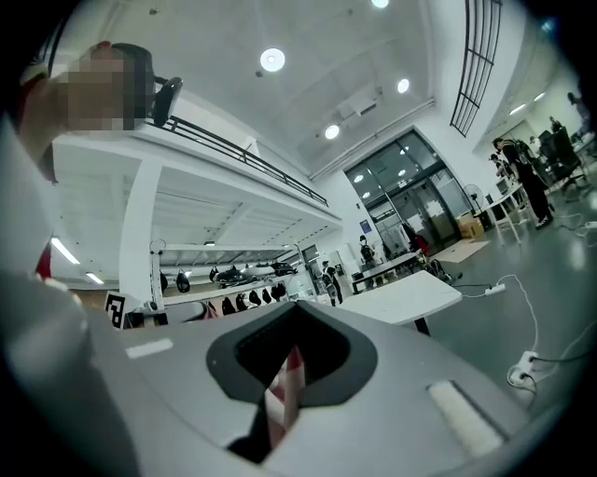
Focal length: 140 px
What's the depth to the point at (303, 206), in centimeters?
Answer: 316.8 cm
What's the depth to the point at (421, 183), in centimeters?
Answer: 400.1 cm
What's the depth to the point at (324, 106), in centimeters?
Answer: 377.8 cm
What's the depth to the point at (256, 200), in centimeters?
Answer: 218.8 cm
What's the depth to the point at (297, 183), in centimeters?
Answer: 413.2 cm
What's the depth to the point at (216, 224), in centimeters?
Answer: 275.4 cm
